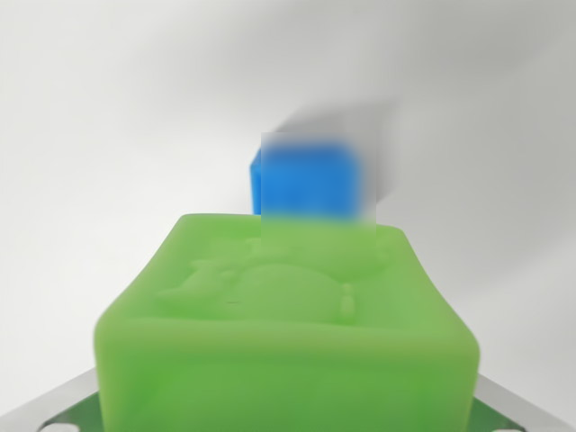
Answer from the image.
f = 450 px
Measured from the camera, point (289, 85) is 10.2 in away.
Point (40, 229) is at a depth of 11.2 in.
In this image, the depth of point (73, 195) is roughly 11.0 in.
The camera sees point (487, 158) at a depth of 10.7 in.
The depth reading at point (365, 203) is 11.0 in.
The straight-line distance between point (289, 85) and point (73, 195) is 5.8 in.
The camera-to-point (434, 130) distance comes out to 10.5 in.
